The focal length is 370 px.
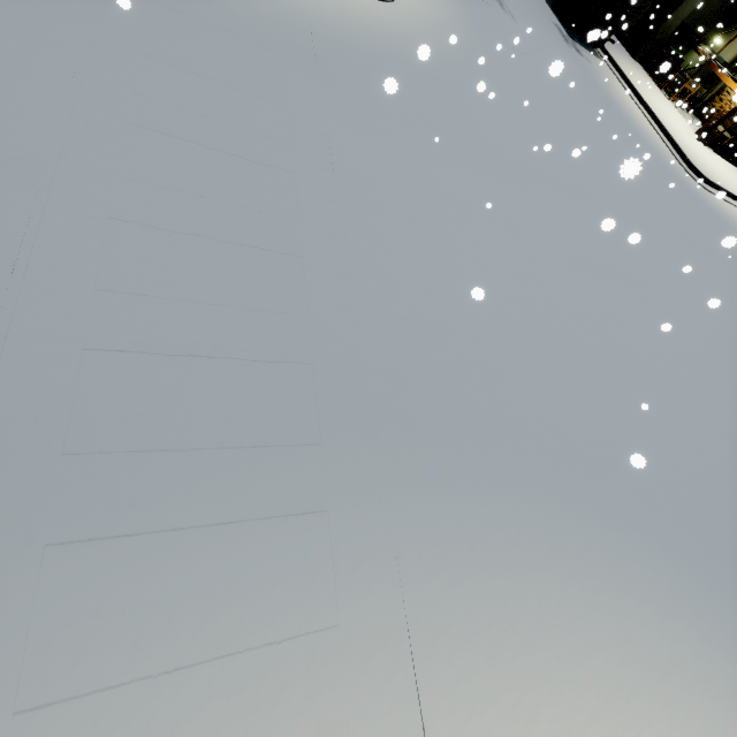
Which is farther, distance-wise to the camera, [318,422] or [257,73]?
[257,73]

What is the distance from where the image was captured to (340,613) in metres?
2.85

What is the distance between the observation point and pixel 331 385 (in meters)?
3.71

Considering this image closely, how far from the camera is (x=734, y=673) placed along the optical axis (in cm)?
439

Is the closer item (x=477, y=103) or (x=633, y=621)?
(x=633, y=621)

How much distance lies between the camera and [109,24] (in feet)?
15.1

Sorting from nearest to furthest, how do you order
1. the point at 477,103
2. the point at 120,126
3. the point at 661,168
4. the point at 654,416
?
the point at 120,126, the point at 654,416, the point at 477,103, the point at 661,168

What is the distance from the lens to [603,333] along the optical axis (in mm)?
6633

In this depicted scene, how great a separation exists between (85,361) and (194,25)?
5520 millimetres

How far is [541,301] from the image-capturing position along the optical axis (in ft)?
20.3

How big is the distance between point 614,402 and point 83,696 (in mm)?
6768

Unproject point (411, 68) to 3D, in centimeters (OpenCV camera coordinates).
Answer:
(95, -658, 808)

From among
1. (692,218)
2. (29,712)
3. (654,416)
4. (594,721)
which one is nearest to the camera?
(29,712)

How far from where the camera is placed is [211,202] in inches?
160

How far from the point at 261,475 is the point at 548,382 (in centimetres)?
417

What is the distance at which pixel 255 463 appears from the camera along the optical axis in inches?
121

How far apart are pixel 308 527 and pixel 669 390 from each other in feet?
23.4

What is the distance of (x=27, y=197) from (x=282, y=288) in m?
2.27

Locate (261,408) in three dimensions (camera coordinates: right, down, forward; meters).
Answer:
(-0.95, 0.36, 3.29)

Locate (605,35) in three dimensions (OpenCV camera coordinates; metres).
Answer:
(6.19, -8.71, 9.63)

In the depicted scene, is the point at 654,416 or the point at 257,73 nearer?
the point at 257,73

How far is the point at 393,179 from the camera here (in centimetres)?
586

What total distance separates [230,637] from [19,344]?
8.52 ft
